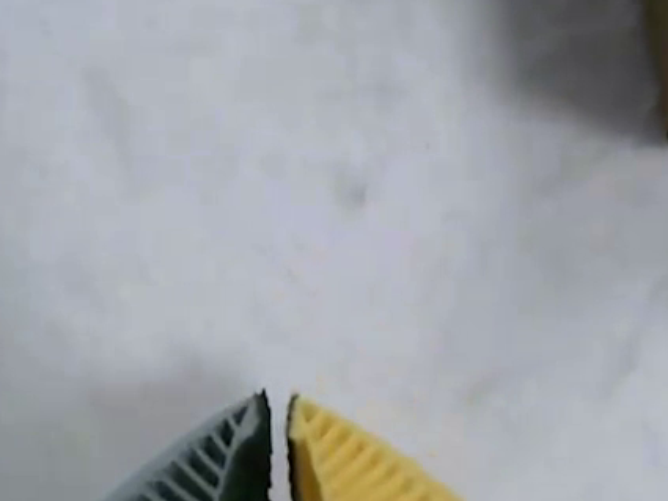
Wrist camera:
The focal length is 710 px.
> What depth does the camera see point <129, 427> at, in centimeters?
around 15.2 cm
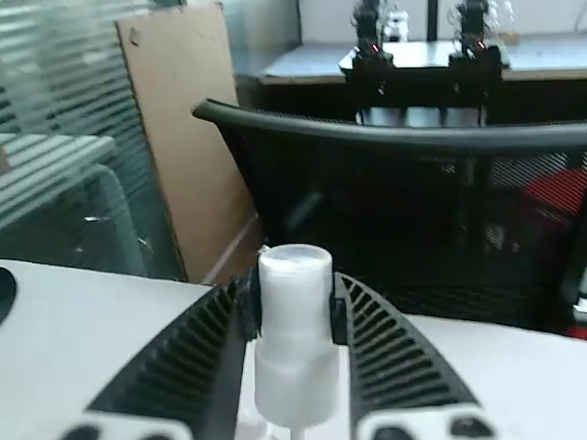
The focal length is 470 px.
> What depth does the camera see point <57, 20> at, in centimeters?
around 86.9 cm
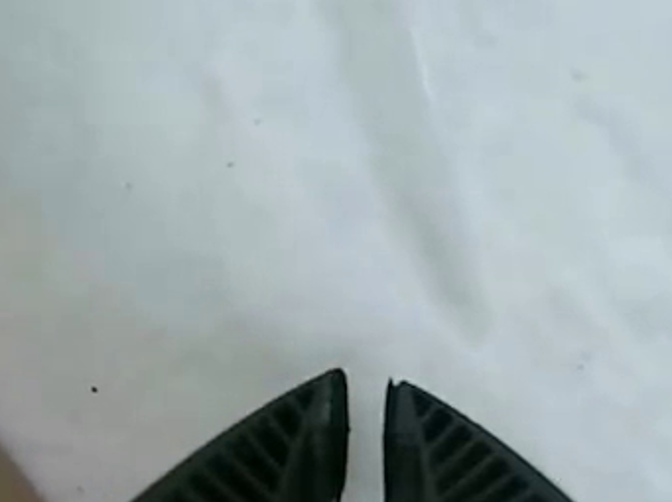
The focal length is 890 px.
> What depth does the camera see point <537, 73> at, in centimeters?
around 13.0 cm
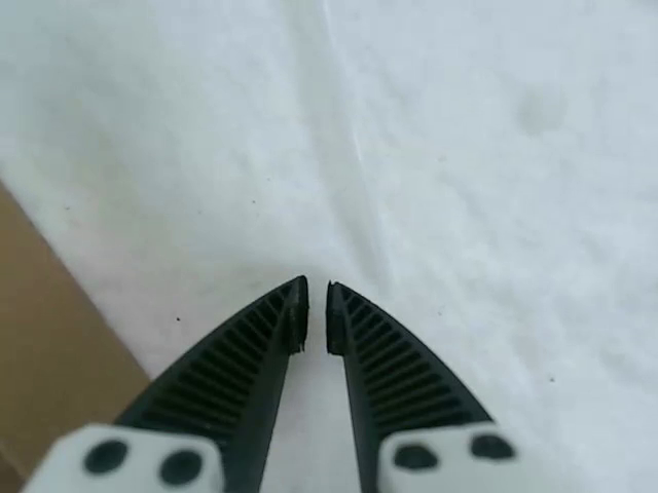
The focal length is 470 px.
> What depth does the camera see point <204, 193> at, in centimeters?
around 13.7 cm
